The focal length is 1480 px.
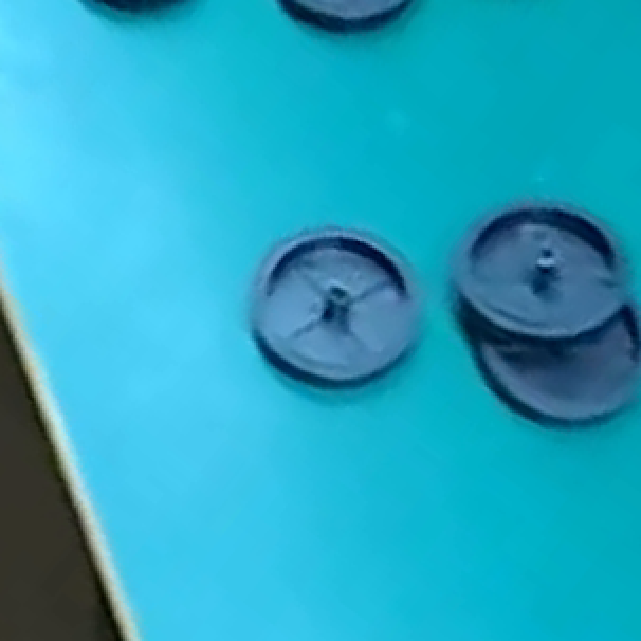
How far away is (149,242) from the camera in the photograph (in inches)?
19.47

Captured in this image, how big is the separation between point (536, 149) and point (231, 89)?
4.20 inches

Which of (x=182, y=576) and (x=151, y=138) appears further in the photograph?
(x=151, y=138)

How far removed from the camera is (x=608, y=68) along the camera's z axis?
538 millimetres

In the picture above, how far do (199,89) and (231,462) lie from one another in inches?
5.51

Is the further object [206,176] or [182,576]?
[206,176]

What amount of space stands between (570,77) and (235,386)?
167mm

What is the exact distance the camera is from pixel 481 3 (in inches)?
21.52

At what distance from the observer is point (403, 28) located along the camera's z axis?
0.539 meters

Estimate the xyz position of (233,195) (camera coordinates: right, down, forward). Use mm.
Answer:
(-30, -42, 505)

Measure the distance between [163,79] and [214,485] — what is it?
15.4cm

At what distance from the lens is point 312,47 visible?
533mm

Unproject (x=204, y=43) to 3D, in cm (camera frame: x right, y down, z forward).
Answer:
(-4.1, -9.7, 53.2)

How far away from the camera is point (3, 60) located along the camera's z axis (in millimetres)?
521

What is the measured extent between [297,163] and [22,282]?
0.103m

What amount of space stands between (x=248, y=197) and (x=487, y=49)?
0.342 ft

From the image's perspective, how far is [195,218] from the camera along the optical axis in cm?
50.0

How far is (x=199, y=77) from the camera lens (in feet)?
1.724

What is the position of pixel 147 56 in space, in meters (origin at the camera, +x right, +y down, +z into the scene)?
(-0.061, -0.093, 0.530)

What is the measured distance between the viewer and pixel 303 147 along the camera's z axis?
51.5 cm
